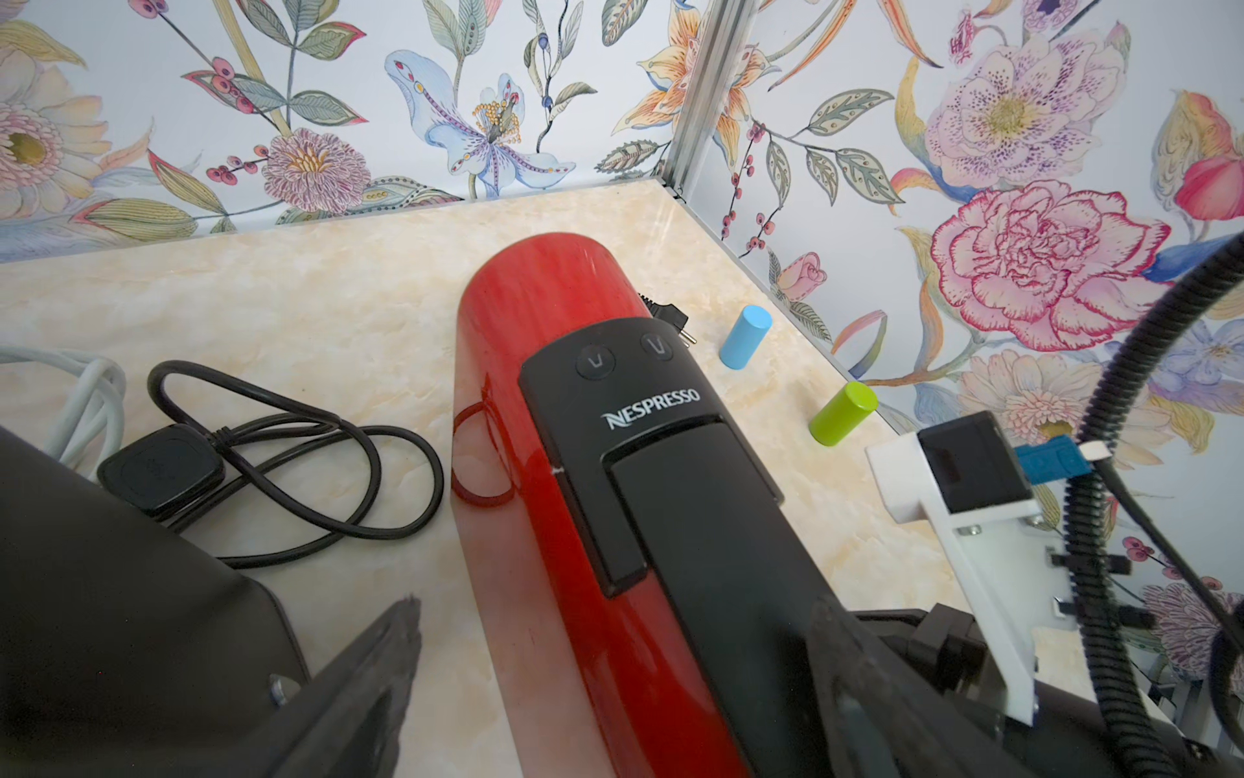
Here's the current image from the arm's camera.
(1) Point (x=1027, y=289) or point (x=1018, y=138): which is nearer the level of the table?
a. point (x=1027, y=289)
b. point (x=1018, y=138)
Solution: a.
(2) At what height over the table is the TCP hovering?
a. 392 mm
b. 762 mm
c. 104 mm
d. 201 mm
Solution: d.
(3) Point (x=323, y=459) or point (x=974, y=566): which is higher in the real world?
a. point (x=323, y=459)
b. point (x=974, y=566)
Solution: b.
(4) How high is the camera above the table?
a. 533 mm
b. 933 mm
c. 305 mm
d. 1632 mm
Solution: c.
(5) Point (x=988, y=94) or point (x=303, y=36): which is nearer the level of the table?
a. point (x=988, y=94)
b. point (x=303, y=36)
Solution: b.
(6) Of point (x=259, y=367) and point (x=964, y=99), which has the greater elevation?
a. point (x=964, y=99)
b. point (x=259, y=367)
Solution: a.
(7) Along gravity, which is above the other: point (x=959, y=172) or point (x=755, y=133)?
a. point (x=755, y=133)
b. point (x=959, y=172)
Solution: b.
